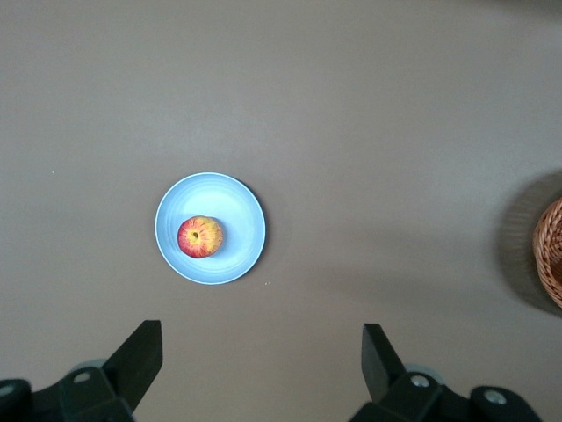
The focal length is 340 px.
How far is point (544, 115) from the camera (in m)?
0.558
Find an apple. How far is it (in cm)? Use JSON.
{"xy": [199, 233], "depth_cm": 55.9}
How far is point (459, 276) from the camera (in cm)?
59.4
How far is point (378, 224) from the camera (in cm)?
59.8
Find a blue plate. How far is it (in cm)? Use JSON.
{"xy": [215, 195], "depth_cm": 61.1}
